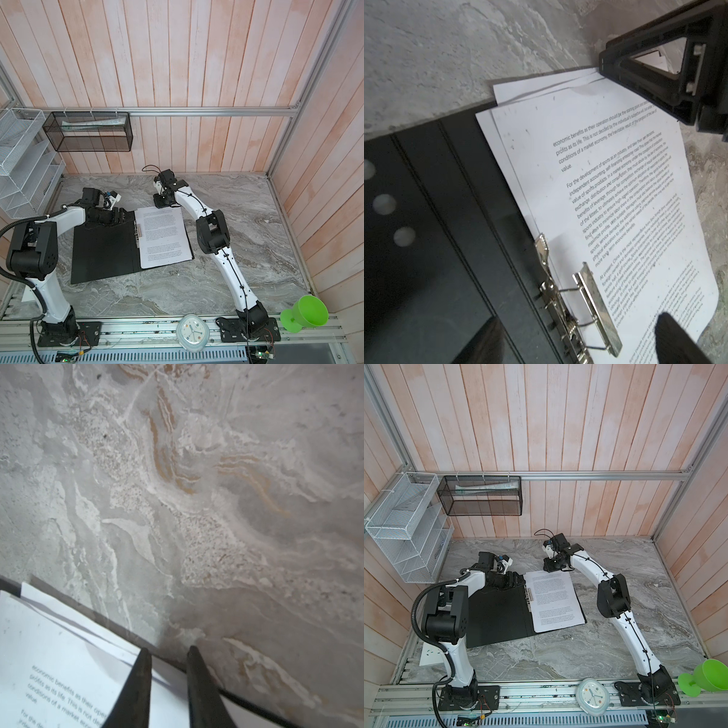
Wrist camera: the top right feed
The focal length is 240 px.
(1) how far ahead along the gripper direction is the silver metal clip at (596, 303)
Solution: 0.052 meters.
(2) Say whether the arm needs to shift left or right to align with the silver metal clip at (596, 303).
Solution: The answer is right.
